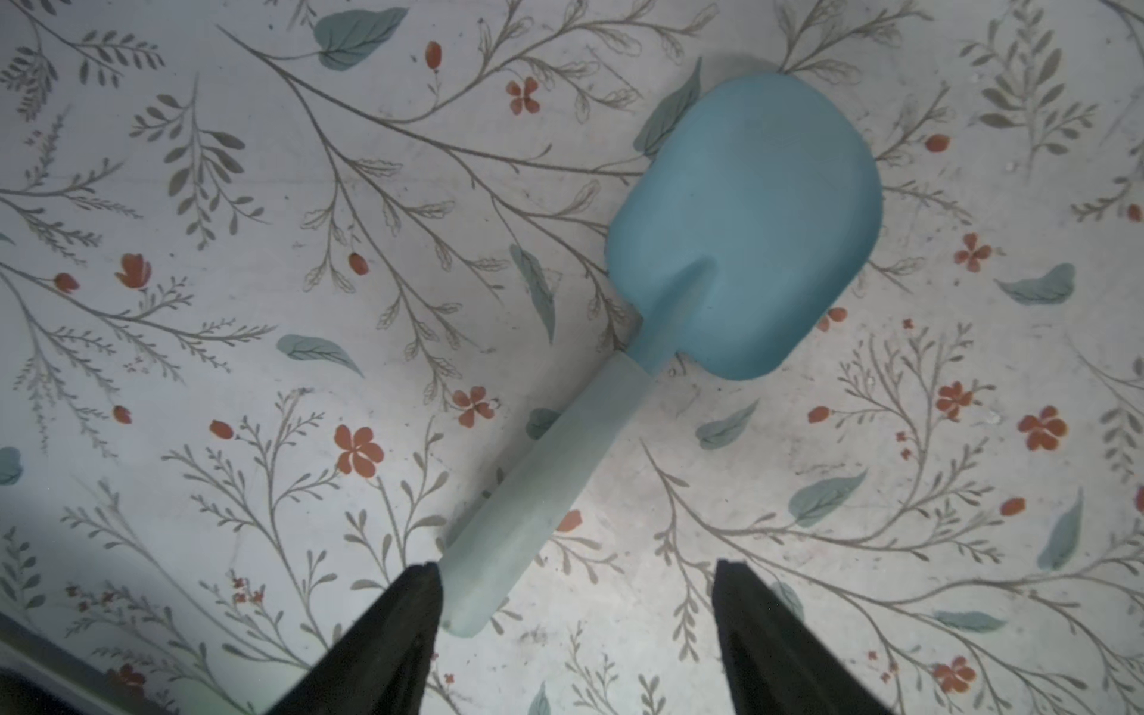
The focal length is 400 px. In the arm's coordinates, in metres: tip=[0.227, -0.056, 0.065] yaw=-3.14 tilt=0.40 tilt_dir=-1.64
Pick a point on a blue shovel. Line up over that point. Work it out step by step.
Blue shovel: at (745, 227)
Spot straight below the gripper: (567, 514)
Gap right in the picture ~ 0.060 m
Gap up in the picture ~ 0.088 m
Picture right, in the arm's axes = (cos(yaw), sin(yaw)) = (cos(-3.14), sin(-3.14)) = (-1.000, -0.002)
Picture up, in the arm's axes = (-sin(yaw), cos(yaw)) = (0.002, -1.000)
Move = gap right * picture right + gap up * picture up = 0.060 * (-1.000, -0.002) + 0.088 * (0.002, -1.000) = (-0.060, -0.088) m
Goal = tip + move = (0.227, -0.056) + (-0.060, -0.088) = (0.167, -0.144) m
Distance to move = sqrt((-0.060)**2 + (-0.088)**2) = 0.107 m
Already lined up (within 0.02 m)? 0.107 >= 0.02, so no
